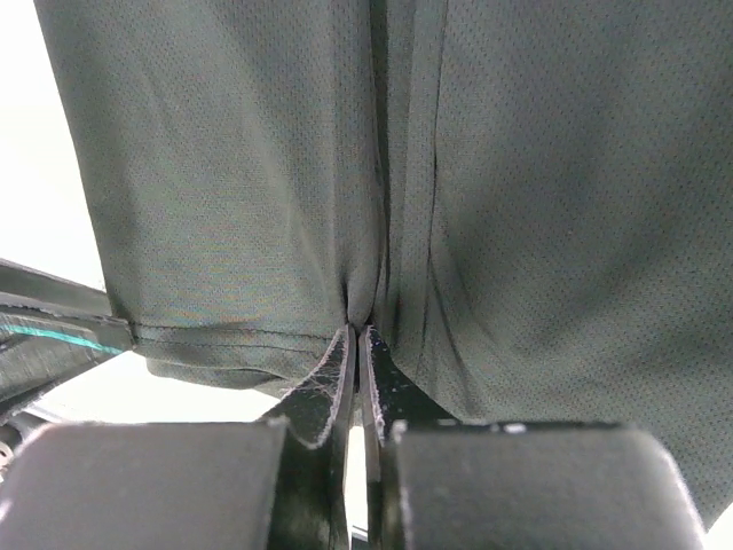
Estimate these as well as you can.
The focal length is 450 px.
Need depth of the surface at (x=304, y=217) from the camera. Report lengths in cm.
Somewhere near 14 centimeters.
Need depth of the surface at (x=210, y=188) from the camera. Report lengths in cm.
Somewhere near 15 centimeters.
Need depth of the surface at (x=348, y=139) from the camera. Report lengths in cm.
Somewhere near 12 centimeters.
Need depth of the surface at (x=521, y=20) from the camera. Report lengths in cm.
Somewhere near 10 centimeters.
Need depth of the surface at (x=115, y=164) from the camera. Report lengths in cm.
Somewhere near 15 centimeters.
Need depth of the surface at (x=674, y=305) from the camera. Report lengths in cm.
Somewhere near 11 centimeters.
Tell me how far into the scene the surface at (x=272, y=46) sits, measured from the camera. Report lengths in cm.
I'd estimate 12 centimeters.
